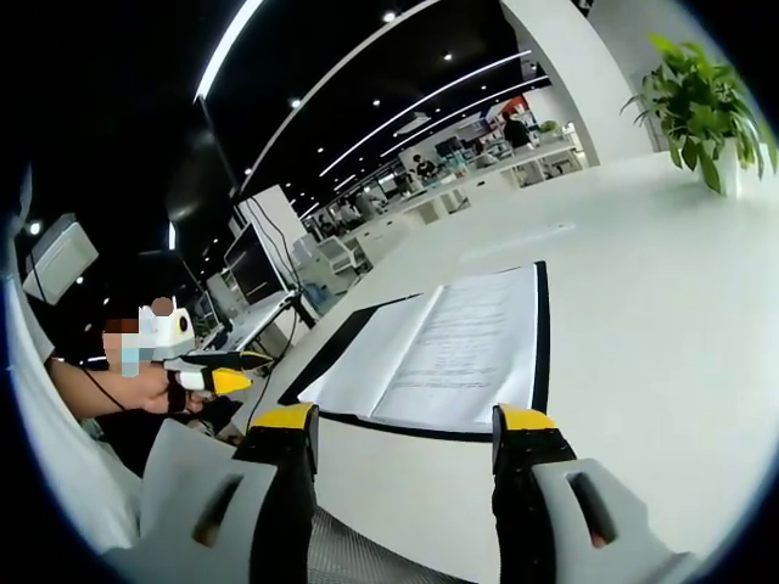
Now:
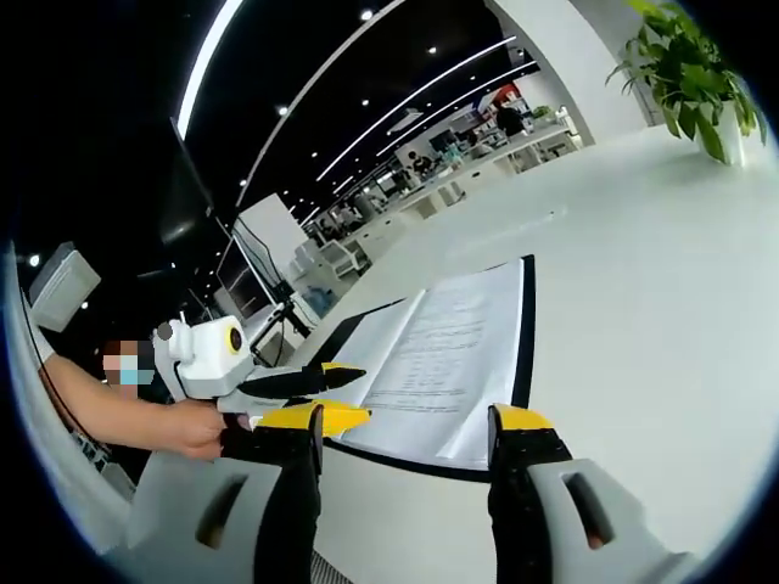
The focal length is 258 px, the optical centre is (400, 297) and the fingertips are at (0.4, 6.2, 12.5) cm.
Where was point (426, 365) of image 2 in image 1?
[454, 349]
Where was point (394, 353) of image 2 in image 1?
[419, 340]
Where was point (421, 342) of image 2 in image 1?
[446, 330]
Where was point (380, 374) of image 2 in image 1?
[406, 357]
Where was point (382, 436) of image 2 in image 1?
[416, 409]
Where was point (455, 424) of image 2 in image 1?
[488, 396]
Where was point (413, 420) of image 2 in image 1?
[446, 395]
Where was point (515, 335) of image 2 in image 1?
[533, 328]
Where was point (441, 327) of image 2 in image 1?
[465, 318]
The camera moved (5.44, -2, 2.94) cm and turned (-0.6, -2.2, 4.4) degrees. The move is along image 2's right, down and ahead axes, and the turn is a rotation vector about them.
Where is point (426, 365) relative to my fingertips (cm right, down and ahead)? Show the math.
Match in image 1: (454, 349)
Lens distortion: small
Corrected for the turn = (454, 349) rotated by (0.6, 2.2, -4.4) degrees = (468, 342)
Shift in x = 468 - 426 = 42 px
Pixels from centre = 468 - 400 = 68 px
Depth = (focal length * move right - pixels from centre * move ahead) / shift = (258 * 5.44 - 68 * 2.94) / 42 = (1403.52 - 199.92) / 42 = 1203.6 / 42 = 28.7 cm
Right of the camera ~ 3.0 cm
Down from the camera ~ 7.7 cm
Offset = (right, down, depth) - fingertips = (3.0, 7.7, 28.7) - (0.4, 6.2, 12.5) = (2.6, 1.5, 16.2) cm
Between the fingers? no
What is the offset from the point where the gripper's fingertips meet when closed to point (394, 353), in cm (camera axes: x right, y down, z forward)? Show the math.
Match in image 1: (419, 340)
Lens distortion: small
Corrected for the turn = (419, 340) rotated by (0.6, 2.2, -4.4) degrees = (432, 335)
Shift in x = 432 - 394 = 38 px
Pixels from centre = 432 - 400 = 32 px
Depth = (focal length * move right - pixels from centre * move ahead) / shift = (258 * 5.44 - 32 * 2.94) / 38 = (1403.52 - 94.08) / 38 = 1309.44 / 38 = 34.5 cm
Right of the camera ~ -0.7 cm
Down from the camera ~ 7.6 cm
Offset = (right, down, depth) - fingertips = (-0.7, 7.6, 34.5) - (0.4, 6.2, 12.5) = (-1.1, 1.4, 22.0) cm
Between the fingers? no
